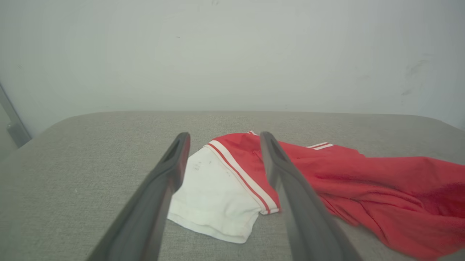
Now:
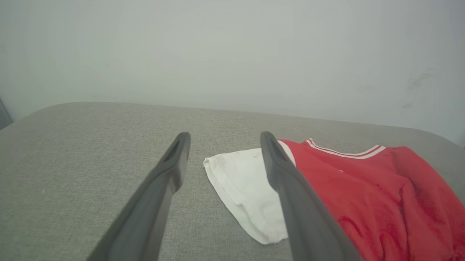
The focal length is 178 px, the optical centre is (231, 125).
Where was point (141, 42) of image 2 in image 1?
[145, 53]
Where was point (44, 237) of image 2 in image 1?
[82, 227]
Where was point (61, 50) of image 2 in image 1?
[72, 66]
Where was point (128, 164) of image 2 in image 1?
[146, 163]
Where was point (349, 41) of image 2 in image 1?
[342, 36]
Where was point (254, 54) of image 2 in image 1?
[252, 55]
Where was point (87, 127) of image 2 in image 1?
[105, 135]
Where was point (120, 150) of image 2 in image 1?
[137, 152]
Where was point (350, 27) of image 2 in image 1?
[342, 22]
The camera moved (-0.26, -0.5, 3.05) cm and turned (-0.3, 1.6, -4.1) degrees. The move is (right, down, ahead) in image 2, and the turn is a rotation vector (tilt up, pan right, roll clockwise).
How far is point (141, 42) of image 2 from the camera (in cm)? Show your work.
In image 1: (145, 53)
Lens distortion: small
Without the rotation = (145, 53) rotated by (0.3, -1.6, 4.1) degrees = (144, 45)
Parallax in x = 144 − 141 = 3 px, too small to triangulate
Depth ≈ 48.9 cm
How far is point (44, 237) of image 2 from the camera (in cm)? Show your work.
In image 1: (82, 227)
Lens distortion: too large to triangulate
Depth ≈ 15.4 cm
